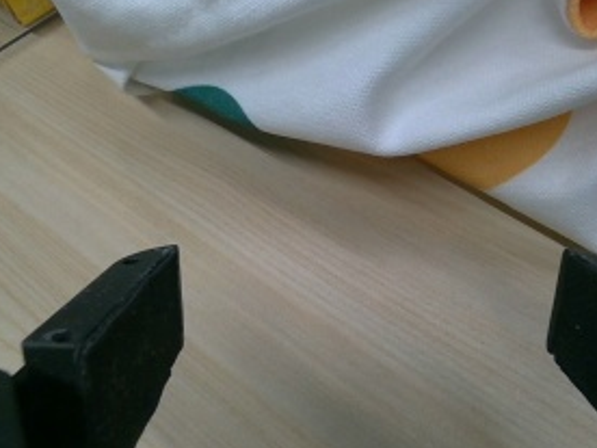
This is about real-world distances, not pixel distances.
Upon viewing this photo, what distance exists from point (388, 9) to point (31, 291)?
13.9 cm

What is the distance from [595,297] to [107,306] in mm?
82

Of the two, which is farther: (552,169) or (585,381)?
(552,169)

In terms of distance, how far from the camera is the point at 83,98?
203mm

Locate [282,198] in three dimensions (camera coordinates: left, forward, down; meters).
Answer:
(0.005, 0.163, -0.009)

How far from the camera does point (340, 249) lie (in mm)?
150

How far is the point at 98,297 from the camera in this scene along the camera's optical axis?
0.245ft

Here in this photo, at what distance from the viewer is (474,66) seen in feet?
0.426

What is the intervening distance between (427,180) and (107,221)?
0.112m

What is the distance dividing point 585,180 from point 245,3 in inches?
4.09

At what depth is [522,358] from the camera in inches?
4.91

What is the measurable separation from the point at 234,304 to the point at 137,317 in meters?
0.069

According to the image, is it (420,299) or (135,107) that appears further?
(135,107)

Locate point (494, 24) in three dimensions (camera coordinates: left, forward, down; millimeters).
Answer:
(-55, 129, -55)

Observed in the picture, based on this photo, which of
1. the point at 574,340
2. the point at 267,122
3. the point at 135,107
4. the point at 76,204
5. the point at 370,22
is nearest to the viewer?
the point at 574,340

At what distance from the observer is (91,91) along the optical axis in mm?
205

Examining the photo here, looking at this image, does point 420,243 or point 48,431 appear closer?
point 48,431

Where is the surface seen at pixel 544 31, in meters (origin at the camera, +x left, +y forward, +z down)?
(-0.067, 0.126, -0.053)

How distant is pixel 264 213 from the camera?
0.527 ft

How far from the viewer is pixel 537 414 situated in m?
0.117

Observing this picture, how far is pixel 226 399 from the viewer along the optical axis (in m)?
0.130

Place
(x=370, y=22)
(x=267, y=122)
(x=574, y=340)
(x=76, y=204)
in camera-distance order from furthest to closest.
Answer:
(x=76, y=204) > (x=267, y=122) > (x=370, y=22) > (x=574, y=340)

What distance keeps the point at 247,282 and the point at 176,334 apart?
5.6 centimetres
